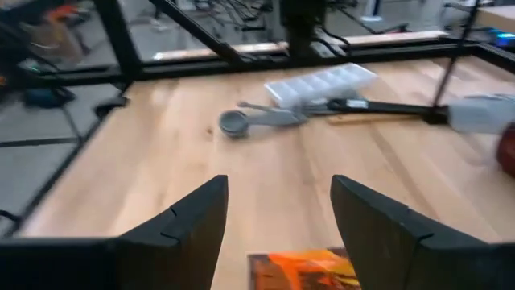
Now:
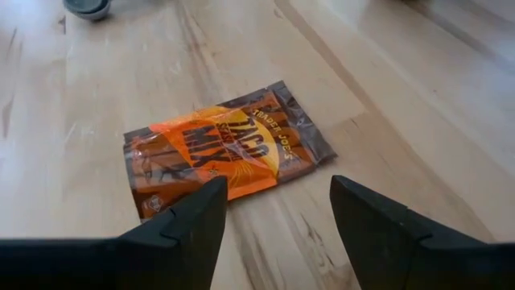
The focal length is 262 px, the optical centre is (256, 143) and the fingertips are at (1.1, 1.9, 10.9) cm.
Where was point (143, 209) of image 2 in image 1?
out of view
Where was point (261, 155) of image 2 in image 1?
out of view
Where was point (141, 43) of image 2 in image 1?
[265, 165]
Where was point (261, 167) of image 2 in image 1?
out of view
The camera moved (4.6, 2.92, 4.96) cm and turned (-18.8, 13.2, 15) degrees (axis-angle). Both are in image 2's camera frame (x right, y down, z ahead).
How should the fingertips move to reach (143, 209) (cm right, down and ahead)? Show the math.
In image 1: out of view, so can't triangulate
Depth by eye ≈ 14.7 cm
Right of the camera = (x - centre x) × depth / focal length = (143 - 256) × 14.7 / 262 = -6.3 cm
Down from the camera = (y - centre y) × depth / focal length = (209 - 143) × 14.7 / 262 = 3.7 cm
From the fingertips = (right, down, depth) - fingertips = (-6.3, 3.7, 14.7) - (1.1, 1.9, 10.9) = (-7.4, 1.8, 3.8) cm
Between the fingers? no
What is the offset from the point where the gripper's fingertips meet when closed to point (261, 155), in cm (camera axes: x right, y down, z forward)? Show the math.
In image 1: out of view, so can't triangulate
Depth by eye ≈ 17.0 cm
Right of the camera = (x - centre x) × depth / focal length = (261 - 256) × 17.0 / 262 = 0.3 cm
Down from the camera = (y - centre y) × depth / focal length = (155 - 143) × 17.0 / 262 = 0.8 cm
From the fingertips = (right, down, depth) - fingertips = (0.3, 0.8, 17.0) - (1.1, 1.9, 10.9) = (-0.8, -1.1, 6.1) cm
Between the fingers? no
